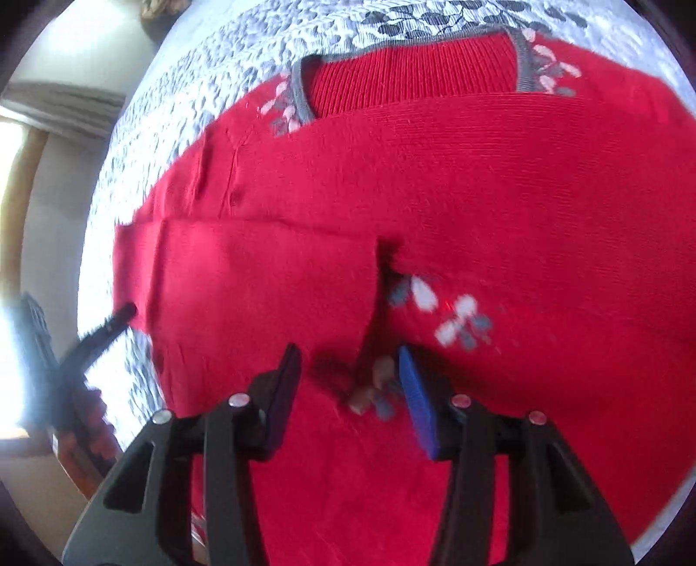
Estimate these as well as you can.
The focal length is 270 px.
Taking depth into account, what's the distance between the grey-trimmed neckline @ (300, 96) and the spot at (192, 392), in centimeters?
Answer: About 21.5 cm.
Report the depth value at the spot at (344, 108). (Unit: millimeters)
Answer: It's 126 mm away.
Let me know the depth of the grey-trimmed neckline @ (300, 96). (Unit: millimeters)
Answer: The grey-trimmed neckline @ (300, 96) sits about 138 mm away.
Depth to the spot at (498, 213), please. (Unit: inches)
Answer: It's 3.3 in away.
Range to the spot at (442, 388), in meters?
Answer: I'd estimate 0.080 m.
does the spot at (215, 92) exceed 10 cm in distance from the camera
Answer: Yes.
